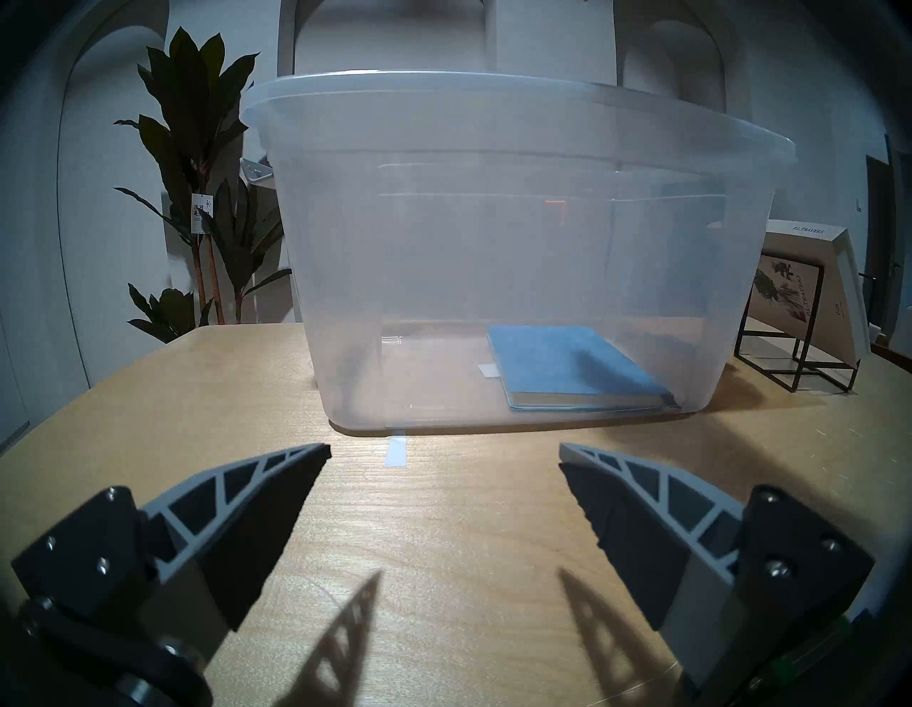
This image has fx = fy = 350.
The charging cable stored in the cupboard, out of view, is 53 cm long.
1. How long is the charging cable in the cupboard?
53 cm
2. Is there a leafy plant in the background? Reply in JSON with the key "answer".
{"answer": "yes"}
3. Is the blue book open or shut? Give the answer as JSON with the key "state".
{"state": "shut"}
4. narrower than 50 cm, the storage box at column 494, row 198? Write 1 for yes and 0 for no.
1
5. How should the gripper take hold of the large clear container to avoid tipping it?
Grip the rim and keep it level.
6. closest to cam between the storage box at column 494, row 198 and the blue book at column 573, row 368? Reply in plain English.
It's the storage box.
